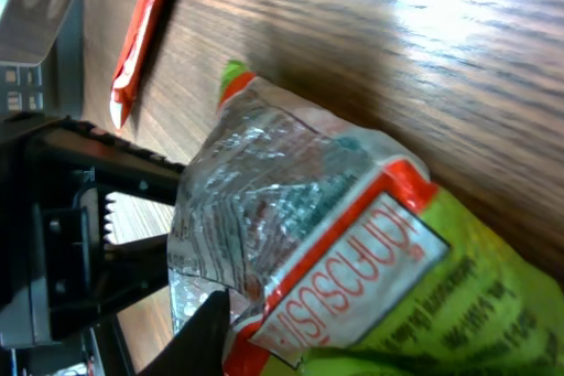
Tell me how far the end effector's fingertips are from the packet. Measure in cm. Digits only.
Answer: 3.5
